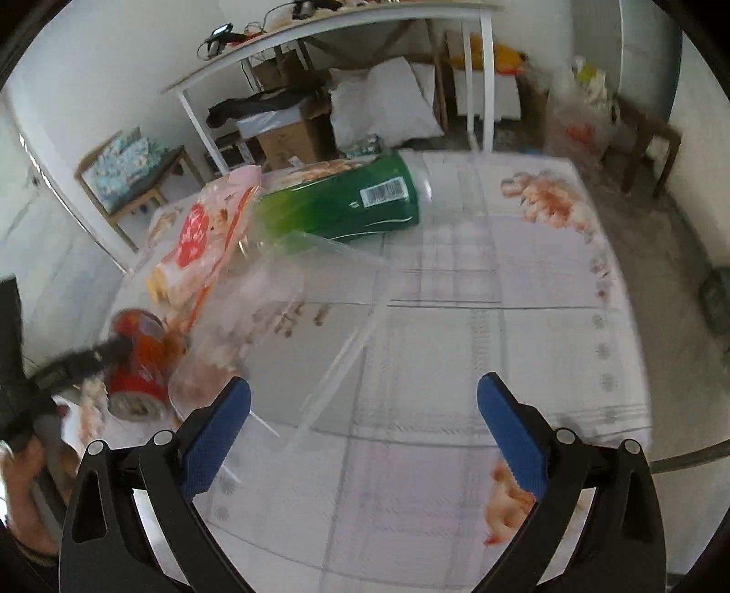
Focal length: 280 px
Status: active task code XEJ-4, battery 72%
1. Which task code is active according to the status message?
The active task code is XEJ-4.
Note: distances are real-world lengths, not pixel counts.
2. Distance between the spot at pixel column 369, row 383 and the spot at pixel column 360, row 217 please
Tell me briefly.
Just about 12.2 cm.
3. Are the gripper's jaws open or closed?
The gripper's jaws are open.
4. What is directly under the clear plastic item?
The clear plastic item is on a table covered with a pale, checked, flowery cloth.
5. What is the range offset of the spot at pixel column 485, row 141 behind the spot at pixel column 560, row 231? Tell me briefly.
54.6 cm farther.
6. Who's farther from the camera here, the spot at pixel column 491, row 84 or the spot at pixel column 360, row 217? Tell me briefly.
The spot at pixel column 491, row 84 is further.
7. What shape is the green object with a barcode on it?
The green object with a barcode is a cylinder.
